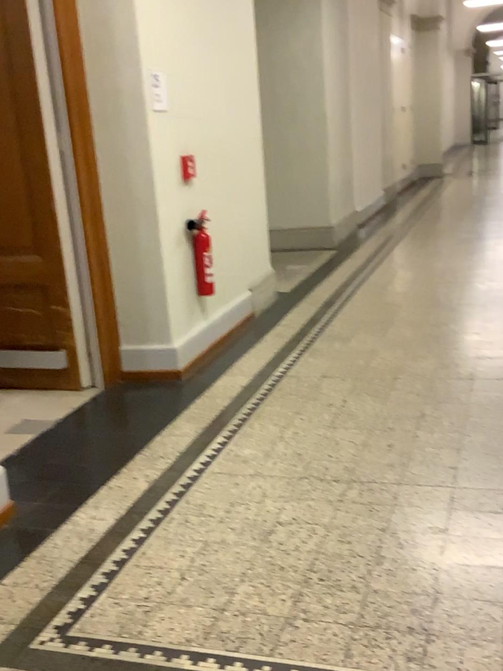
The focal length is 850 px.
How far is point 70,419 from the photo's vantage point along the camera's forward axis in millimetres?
4334

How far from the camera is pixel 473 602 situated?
2.48 m

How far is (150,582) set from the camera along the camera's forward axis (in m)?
2.71

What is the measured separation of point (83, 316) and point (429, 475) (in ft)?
7.36

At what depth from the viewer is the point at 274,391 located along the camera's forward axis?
4515 millimetres

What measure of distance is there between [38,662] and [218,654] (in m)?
0.50

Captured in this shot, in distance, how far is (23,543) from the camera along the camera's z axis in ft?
9.93

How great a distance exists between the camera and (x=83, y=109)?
4.67 m

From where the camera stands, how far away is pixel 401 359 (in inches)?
193

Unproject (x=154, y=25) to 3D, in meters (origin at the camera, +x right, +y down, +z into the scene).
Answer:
(-0.55, -1.76, 4.91)

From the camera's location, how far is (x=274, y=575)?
2711 mm

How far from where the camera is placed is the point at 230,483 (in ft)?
11.2

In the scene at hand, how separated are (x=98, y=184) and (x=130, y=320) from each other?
79cm

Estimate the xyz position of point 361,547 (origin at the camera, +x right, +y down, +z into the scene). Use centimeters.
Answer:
(37, 72, 285)

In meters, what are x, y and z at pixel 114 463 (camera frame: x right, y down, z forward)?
(-0.61, 0.57, 3.71)
